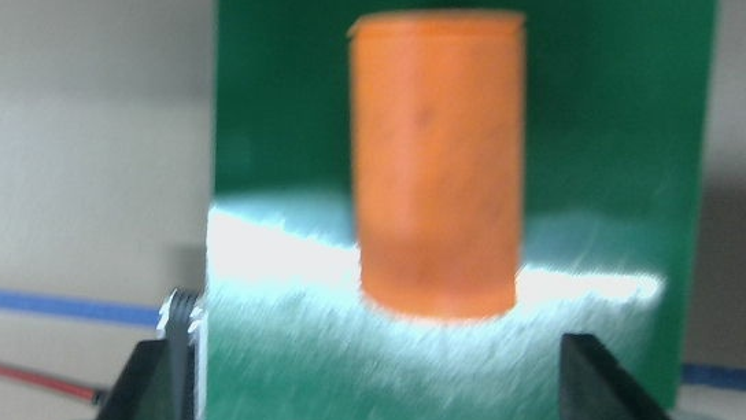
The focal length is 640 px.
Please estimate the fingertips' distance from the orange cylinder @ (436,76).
7.2 centimetres away.
